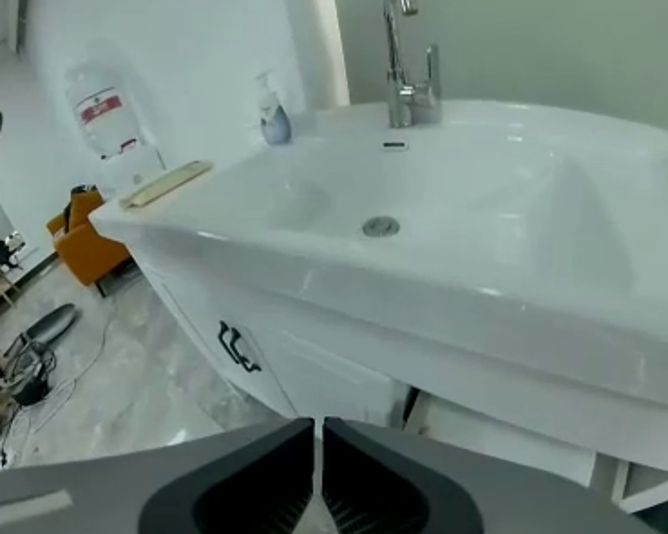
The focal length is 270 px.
Operator: Point to a black handle. If something is missing from the image, reply "None".
Robot: <229, 344>
Operator: Is it the spot at <259, 353> or the spot at <207, 371> that's closer to the camera?
Robot: the spot at <259, 353>
